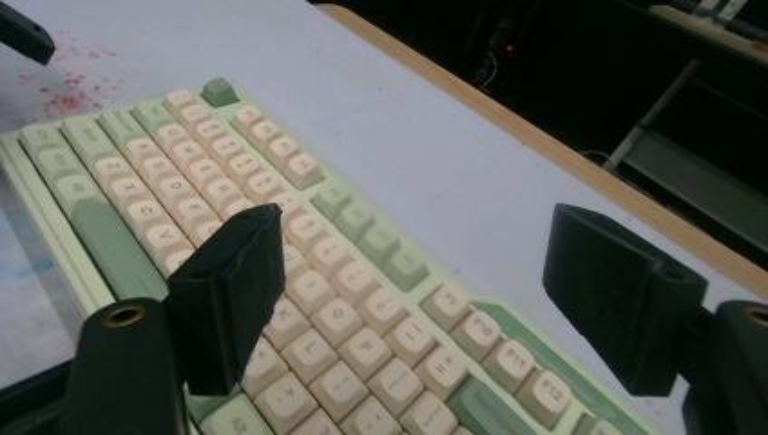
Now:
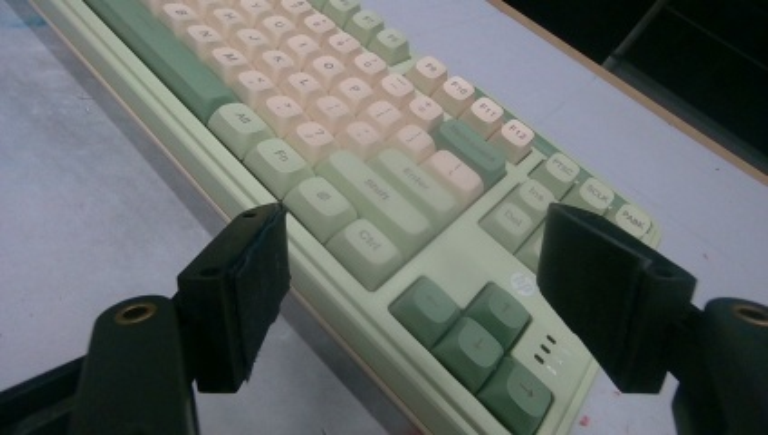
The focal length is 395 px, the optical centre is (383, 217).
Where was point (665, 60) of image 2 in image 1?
[695, 130]
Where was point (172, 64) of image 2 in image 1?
hidden
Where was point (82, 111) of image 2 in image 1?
hidden
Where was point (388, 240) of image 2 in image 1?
out of view
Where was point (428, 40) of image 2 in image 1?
[448, 203]
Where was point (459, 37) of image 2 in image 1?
[480, 190]
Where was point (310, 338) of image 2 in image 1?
out of view
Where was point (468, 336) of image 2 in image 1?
out of view
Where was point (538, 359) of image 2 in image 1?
out of view
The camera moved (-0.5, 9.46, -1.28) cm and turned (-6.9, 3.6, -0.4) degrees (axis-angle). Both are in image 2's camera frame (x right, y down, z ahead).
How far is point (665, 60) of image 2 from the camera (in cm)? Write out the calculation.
In image 1: (695, 130)
Lens distortion: small
Corrected for the turn = (695, 130) rotated by (6.9, -3.6, 0.4) degrees = (667, 86)
Parallax in y = 86 − 60 = 26 px
Pixels from centre = 86 − 217 = -131 px
Depth = (focal length × move down − pixels from centre × move ahead) / parallax = (395 × 9.46 − (-131) × (-1.28)) / 26 = (3736.7 − 167.68) / 26 = 3569.02 / 26 = 137.3 cm
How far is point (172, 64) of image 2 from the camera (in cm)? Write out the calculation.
In image 1: hidden, so can't triangulate
Depth ≈ 16.1 cm
